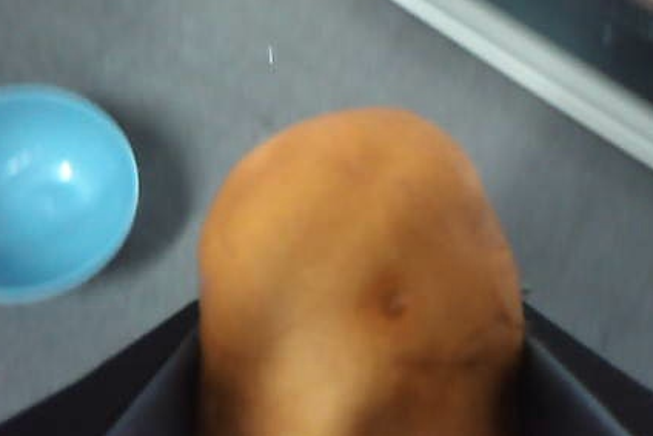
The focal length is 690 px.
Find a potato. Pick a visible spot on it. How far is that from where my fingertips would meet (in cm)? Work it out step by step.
Where the fingertips would meet: at (364, 316), depth ≈ 13.4 cm
Potato: at (361, 327), depth ≈ 9.2 cm
Ahead = object depth − fingertip depth = 9.2 − 13.4 = -4.2 cm
Right of the fingertips ≈ 0.0 cm
Down from the fingertips ≈ -0.7 cm
Distance = √(ahead² + right² + down²) = √((-4.2)² + 0.0² + (-0.7)²) = 4.3 cm
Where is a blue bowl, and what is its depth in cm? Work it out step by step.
Pixel: (19, 196)
Edges: (18, 87), (18, 302)
Apparent span = 302 − 87 = 215 px
Actual span ≈ 12.2 cm
Distance from the camera = focal length × actual span ÷ apparent span = 690 × 12.2 ÷ 215 = 39.2 cm
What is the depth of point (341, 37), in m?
0.499
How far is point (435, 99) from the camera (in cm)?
49.9
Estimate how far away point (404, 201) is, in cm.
10.1
